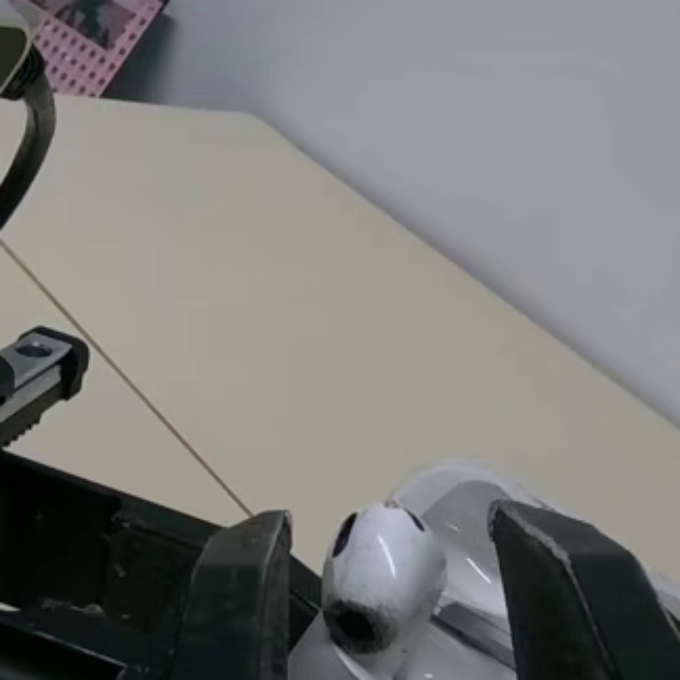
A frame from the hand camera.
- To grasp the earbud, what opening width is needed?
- 1.4 centimeters
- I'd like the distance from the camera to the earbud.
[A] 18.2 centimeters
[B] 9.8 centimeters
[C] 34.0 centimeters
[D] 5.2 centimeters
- B
